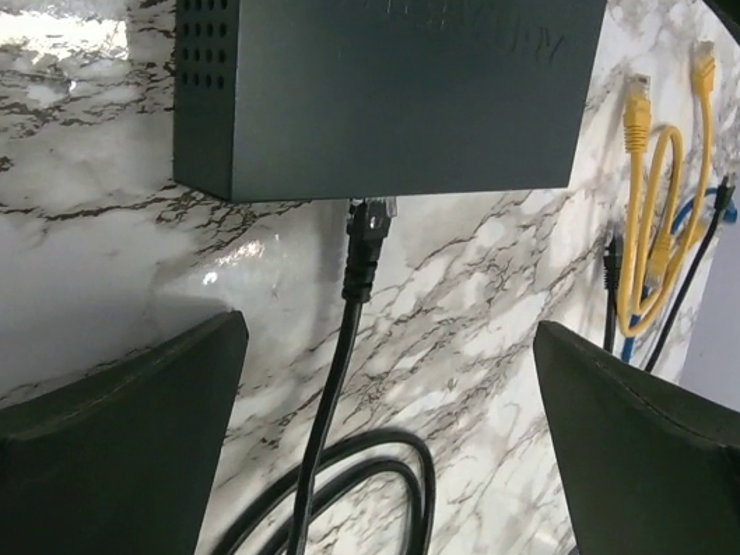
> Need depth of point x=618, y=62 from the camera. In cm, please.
approx. 27.9 cm
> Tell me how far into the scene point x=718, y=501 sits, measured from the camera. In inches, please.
approx. 2.3 in
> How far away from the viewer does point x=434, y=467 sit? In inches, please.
approx. 10.0 in
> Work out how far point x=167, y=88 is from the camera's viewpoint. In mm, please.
approx. 124 mm
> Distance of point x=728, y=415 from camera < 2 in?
no
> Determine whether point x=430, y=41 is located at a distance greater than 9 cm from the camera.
yes
